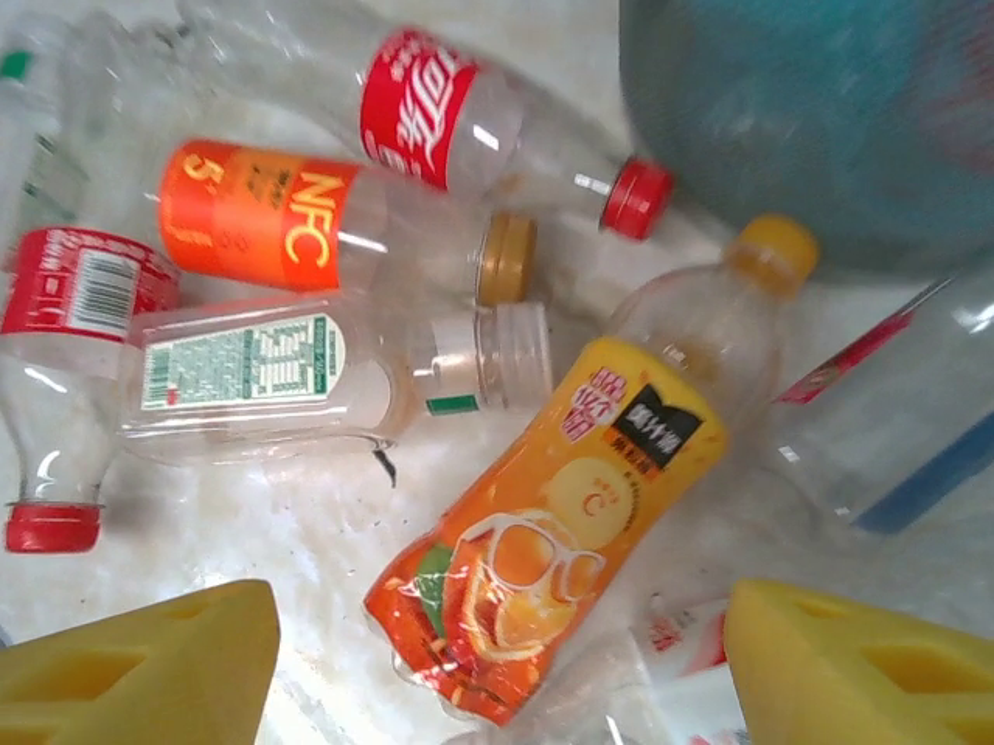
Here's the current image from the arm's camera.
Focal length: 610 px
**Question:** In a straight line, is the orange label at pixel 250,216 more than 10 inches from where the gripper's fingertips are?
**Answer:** No

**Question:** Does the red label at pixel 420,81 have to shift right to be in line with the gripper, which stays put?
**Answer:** Yes

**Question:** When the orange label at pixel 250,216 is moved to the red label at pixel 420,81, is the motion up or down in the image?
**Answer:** Up

